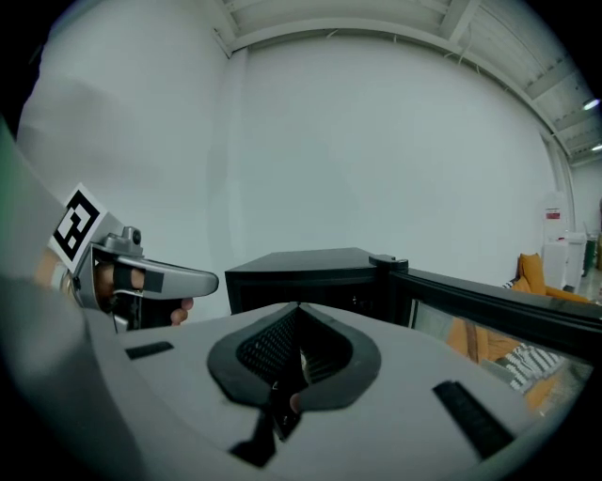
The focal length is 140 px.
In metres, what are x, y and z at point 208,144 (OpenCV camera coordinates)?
(-0.515, -0.508, 0.629)

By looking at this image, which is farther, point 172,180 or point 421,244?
point 421,244

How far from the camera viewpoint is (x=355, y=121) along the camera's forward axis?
0.56 meters

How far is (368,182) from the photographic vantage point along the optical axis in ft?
1.87

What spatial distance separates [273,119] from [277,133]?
103 mm

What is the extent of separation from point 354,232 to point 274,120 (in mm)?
697

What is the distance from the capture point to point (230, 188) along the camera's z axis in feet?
2.03

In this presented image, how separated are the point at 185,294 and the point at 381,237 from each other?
65.6 centimetres

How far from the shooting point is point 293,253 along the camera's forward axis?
0.57m

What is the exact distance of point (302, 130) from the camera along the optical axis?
0.60 m

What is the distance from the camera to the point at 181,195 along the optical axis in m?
0.49

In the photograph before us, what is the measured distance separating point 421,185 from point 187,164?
109.3 centimetres

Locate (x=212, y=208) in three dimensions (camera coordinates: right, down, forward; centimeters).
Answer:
(-44.0, -13.5, 63.3)

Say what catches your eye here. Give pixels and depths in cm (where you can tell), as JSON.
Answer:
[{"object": "door", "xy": [489, 301]}, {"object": "fridge", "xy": [301, 268], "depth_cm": 30.0}]

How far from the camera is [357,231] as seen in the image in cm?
58.7

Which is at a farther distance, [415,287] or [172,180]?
[172,180]

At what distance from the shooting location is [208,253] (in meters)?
0.64

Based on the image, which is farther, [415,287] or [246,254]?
[246,254]
